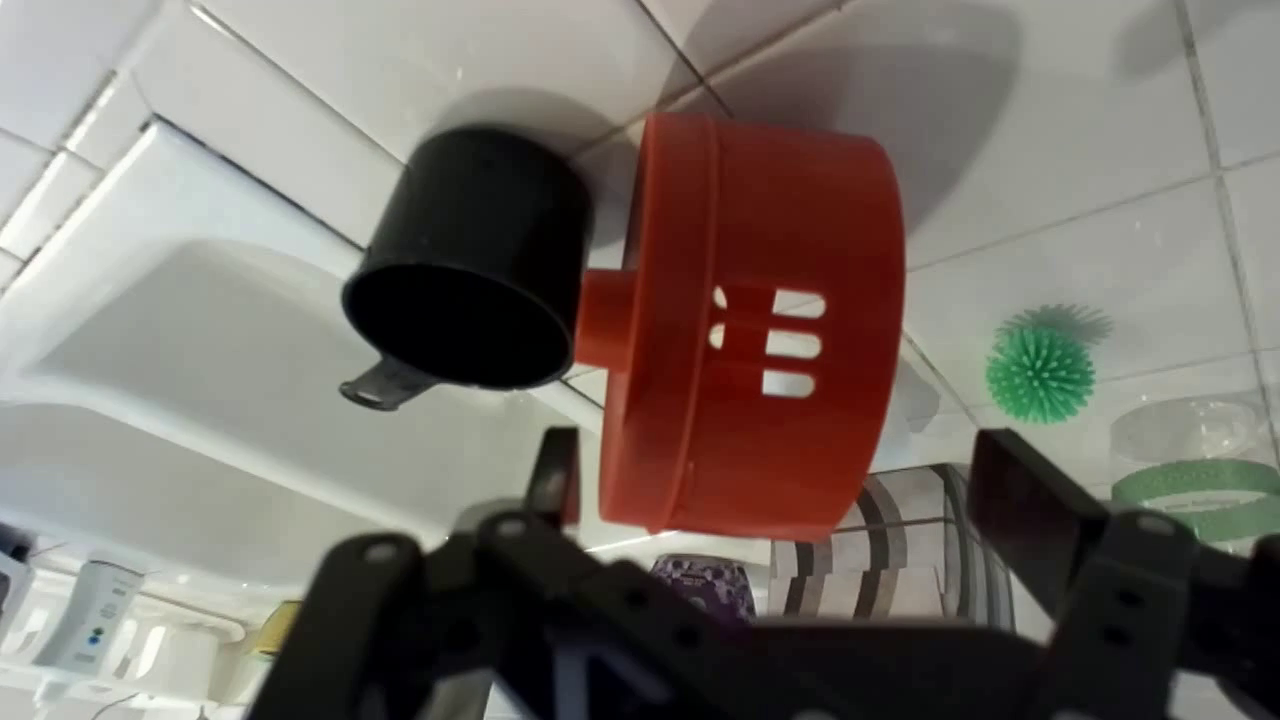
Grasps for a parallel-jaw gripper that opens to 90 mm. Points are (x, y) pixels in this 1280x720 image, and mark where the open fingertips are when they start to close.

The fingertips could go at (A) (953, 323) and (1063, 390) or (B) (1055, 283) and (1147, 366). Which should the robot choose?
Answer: A

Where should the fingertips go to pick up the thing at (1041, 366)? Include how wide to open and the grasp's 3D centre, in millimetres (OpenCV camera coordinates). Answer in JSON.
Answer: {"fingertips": [[971, 369], [1089, 320]], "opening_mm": 51, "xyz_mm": [155, -6, 297]}

